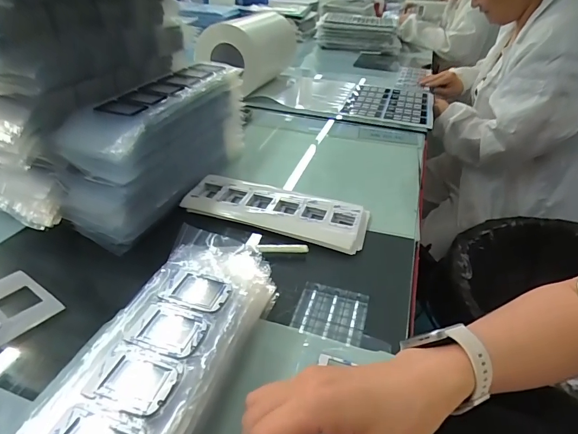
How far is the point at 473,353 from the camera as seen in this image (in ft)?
0.840

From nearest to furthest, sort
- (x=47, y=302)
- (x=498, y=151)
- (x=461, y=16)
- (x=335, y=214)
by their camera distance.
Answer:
(x=47, y=302) → (x=335, y=214) → (x=498, y=151) → (x=461, y=16)

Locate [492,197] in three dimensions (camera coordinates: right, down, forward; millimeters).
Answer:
(530, -50, 986)

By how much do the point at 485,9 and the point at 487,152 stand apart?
1.537 ft

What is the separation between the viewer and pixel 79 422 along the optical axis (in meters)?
0.219

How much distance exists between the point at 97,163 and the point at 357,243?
30.0cm

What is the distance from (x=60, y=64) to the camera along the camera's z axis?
1.356ft

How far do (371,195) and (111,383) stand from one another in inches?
24.79

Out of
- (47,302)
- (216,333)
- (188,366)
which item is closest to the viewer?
(188,366)

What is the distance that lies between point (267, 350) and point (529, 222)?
0.827 m

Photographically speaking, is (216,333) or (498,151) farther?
(498,151)

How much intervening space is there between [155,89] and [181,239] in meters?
0.240

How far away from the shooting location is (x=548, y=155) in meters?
0.899

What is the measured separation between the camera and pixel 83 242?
473 millimetres

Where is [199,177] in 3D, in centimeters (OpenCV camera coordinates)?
(-12.9, -5.7, 54.9)

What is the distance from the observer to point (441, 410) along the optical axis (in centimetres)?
22.9

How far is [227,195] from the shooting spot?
53.3cm

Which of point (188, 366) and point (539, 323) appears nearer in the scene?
point (188, 366)

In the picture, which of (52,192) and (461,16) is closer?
(52,192)

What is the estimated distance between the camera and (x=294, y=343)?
34.3 centimetres

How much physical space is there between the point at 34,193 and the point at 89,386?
0.931 ft

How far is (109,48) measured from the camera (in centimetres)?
47.7

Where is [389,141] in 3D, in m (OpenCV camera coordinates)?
(0.195, -0.145, 0.735)
